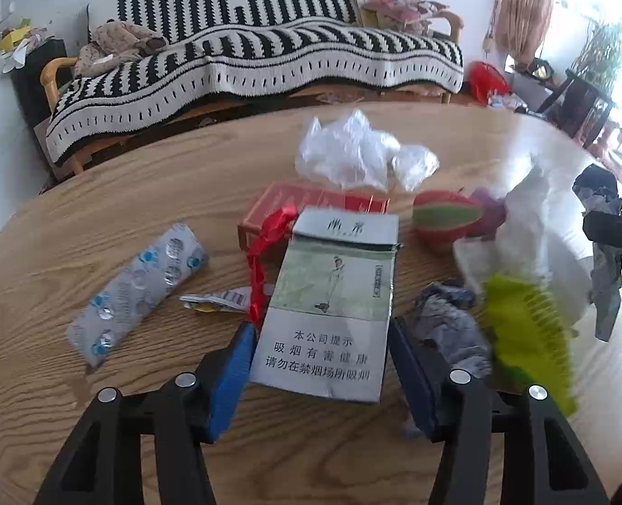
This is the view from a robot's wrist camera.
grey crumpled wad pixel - (449, 319)
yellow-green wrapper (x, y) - (529, 319)
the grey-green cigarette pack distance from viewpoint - 12.2cm.
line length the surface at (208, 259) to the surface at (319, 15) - 143.0cm.
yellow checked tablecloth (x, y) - No yellow checked tablecloth visible.
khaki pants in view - No.
